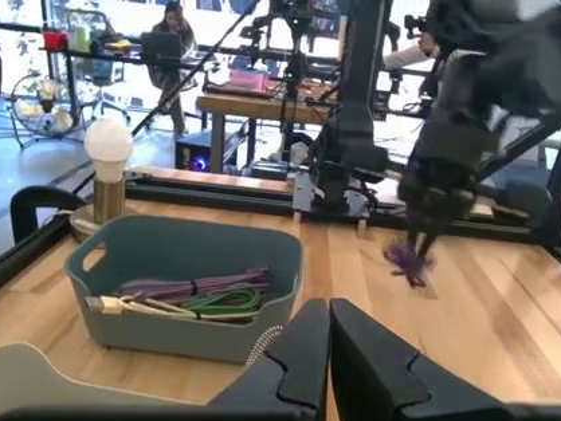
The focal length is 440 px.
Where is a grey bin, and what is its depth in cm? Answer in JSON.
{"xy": [169, 248], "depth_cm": 48.6}
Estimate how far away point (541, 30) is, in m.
0.34
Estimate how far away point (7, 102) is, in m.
4.09
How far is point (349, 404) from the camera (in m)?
0.08
